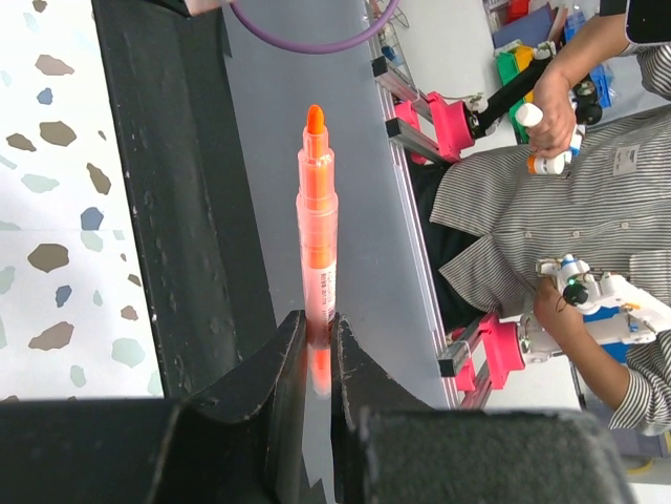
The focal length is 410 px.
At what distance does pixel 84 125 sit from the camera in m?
0.238

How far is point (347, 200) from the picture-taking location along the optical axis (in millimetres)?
521

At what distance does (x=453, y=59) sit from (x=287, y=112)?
2026 millimetres

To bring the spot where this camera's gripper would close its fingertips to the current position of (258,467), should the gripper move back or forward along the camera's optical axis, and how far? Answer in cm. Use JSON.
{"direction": "back", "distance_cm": 9.7}

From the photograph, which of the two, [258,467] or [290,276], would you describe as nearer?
[258,467]

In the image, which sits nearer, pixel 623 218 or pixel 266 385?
pixel 266 385

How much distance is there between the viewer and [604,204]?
93.9 cm

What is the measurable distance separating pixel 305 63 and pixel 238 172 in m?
0.232

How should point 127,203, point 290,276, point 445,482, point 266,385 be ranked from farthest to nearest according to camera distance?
point 290,276
point 127,203
point 266,385
point 445,482

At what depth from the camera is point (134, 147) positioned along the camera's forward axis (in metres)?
0.263

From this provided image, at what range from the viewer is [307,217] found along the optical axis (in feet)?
0.325

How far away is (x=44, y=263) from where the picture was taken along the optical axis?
0.205 m

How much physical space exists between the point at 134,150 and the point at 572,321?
0.887 metres

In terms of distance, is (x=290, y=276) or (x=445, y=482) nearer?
(x=445, y=482)

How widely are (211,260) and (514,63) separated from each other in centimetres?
209.3

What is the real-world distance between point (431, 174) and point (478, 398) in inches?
24.95

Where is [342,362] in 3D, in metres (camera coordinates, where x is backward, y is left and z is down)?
(-0.097, 0.000, 0.025)

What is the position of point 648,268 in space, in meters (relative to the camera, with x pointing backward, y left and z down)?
(-0.871, -0.660, 0.028)

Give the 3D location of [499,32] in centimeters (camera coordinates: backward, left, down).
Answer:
(-205.5, -80.0, -113.3)

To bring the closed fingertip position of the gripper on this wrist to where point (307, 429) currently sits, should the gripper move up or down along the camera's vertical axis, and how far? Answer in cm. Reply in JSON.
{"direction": "down", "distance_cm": 12.6}

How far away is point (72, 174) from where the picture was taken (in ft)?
0.743

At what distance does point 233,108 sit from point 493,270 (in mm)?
875

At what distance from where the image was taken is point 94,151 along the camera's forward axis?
0.789 feet

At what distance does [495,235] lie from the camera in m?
1.057

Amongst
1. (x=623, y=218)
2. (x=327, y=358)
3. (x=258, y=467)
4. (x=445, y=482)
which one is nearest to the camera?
(x=445, y=482)

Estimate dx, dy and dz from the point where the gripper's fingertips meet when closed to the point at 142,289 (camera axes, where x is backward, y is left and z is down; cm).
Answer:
(-10.1, 11.4, -0.4)

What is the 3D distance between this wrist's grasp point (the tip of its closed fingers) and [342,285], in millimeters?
313
